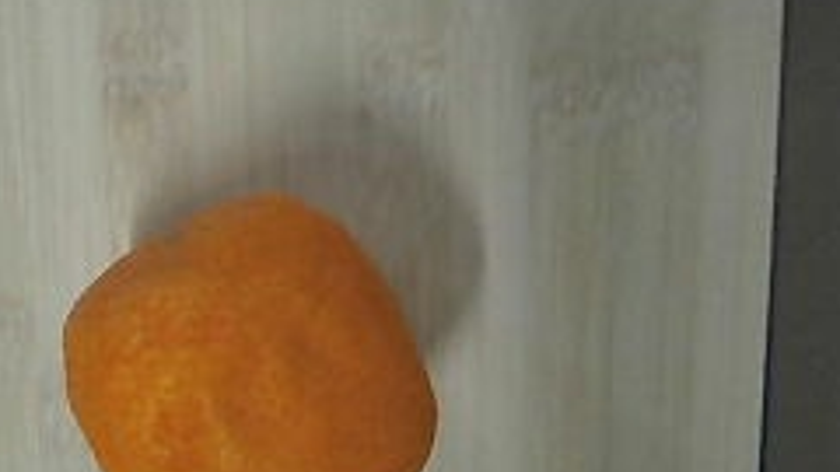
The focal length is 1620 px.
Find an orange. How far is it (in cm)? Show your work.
Pixel: (250, 393)
Opposite edges: (100, 460), (400, 310)
Apparent span = √((400 - 100)² + (460 - 310)²) = 335 px
True span ≈ 6.2 cm
Depth = focal length · true span / apparent span = 1620 · 6.2 / 335 = 30.0 cm
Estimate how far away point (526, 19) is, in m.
0.315
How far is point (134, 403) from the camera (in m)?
0.286
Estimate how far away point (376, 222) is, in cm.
33.1
